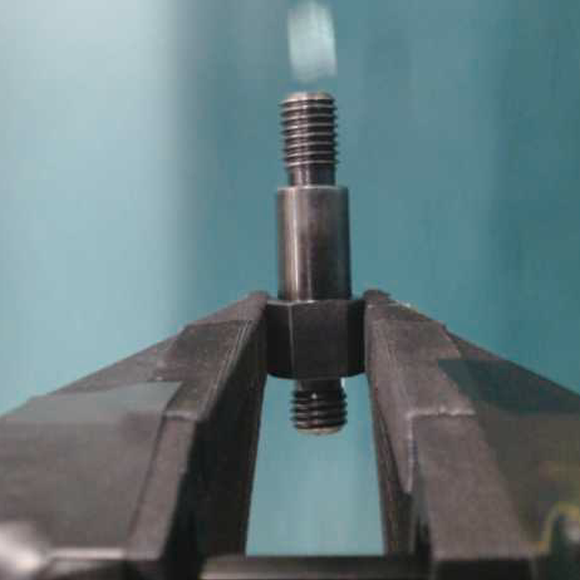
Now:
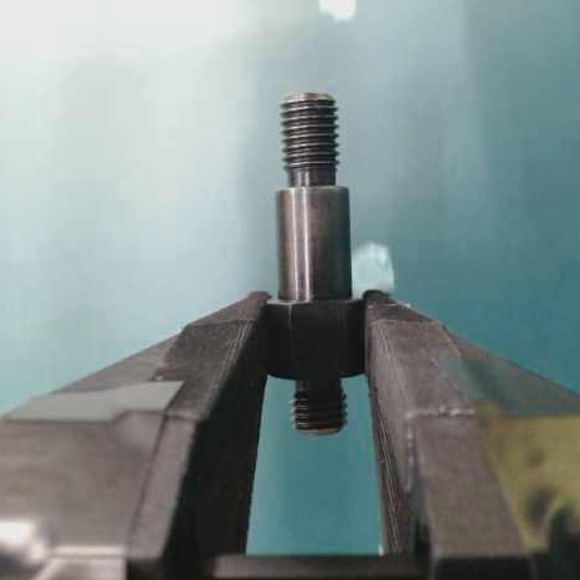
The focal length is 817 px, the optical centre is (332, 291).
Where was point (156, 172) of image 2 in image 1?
out of view
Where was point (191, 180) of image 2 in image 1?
out of view
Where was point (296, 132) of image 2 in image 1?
moved
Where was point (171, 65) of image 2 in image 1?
out of view
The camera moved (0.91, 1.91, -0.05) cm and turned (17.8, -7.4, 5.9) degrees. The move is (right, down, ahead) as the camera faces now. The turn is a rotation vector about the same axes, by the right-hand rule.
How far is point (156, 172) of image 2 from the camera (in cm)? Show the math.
Same point in image 1: out of view, so can't triangulate
Depth by eye ≈ 22.2 cm
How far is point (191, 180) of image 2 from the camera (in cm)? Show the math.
Same point in image 1: out of view, so can't triangulate
Depth by eye ≈ 22.1 cm
